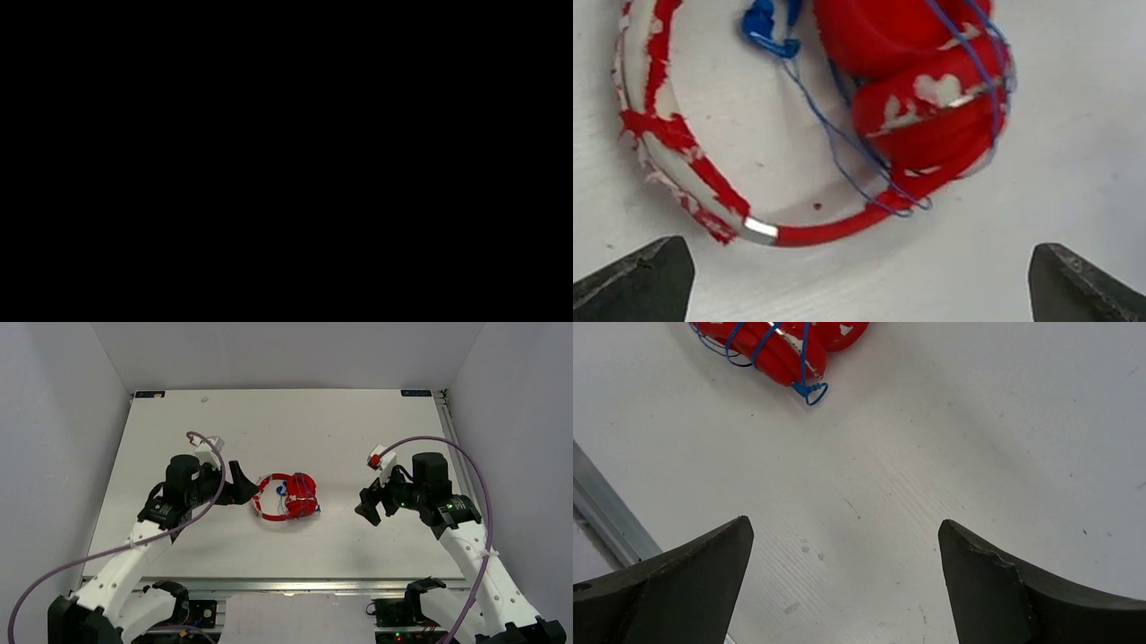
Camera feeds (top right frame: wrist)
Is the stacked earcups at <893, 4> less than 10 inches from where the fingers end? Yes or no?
yes
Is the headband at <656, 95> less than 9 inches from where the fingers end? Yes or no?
yes
